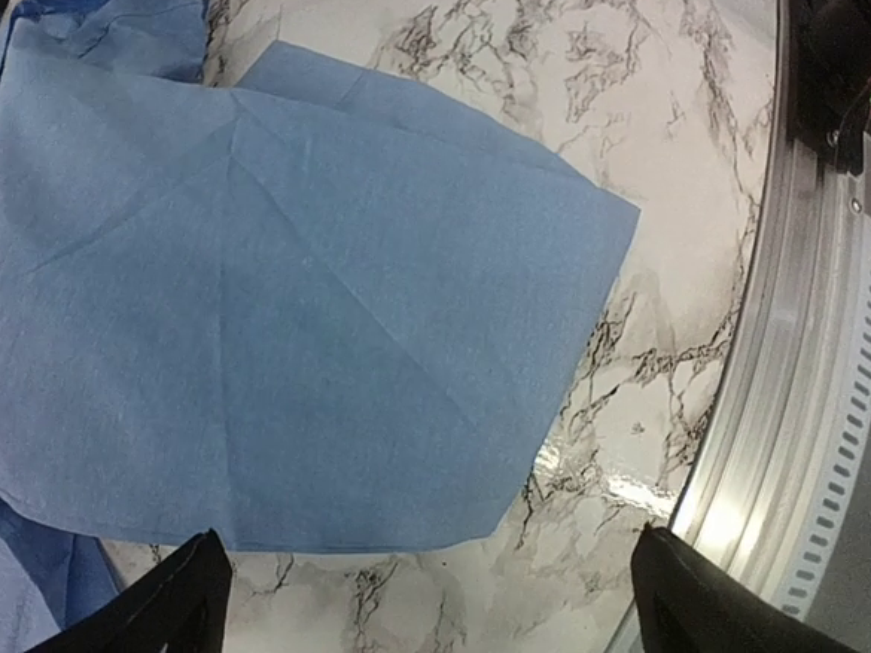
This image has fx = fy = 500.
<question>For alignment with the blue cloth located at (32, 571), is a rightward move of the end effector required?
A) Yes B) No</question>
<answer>B</answer>
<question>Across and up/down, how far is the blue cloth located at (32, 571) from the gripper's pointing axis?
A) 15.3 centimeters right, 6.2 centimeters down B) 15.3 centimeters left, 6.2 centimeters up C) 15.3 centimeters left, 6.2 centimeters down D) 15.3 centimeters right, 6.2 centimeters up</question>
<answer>C</answer>
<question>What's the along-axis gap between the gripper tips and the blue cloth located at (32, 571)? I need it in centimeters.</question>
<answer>1.6 centimeters.</answer>
